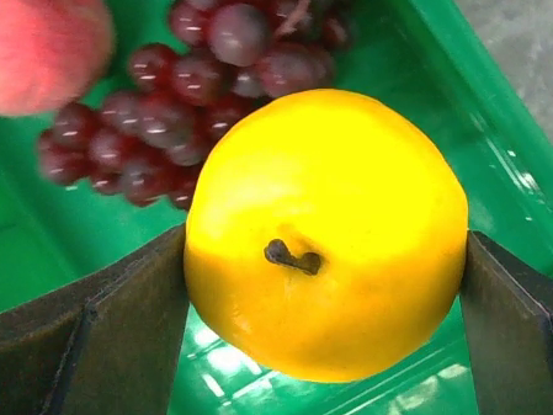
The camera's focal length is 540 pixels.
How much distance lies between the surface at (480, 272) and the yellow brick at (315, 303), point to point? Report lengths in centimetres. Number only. yellow brick not visible
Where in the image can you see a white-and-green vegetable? white-and-green vegetable not found
